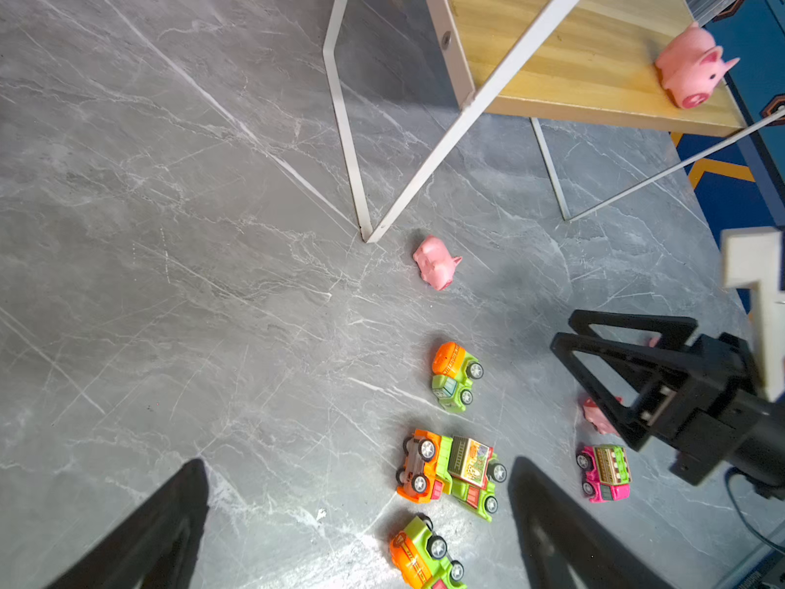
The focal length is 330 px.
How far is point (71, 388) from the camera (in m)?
0.206
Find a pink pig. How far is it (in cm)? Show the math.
Position in the image: (691, 64)
Endpoints: (667, 46), (714, 87)
Span in the image = √((714 - 667)² + (87 - 46)²) = 62 px
Real span ≈ 4.0 cm
Distance from the camera = focal length × real span / span in the image = 330 × 4.0 / 62 = 21.3 cm
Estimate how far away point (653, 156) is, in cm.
54.1
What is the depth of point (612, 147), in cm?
50.5
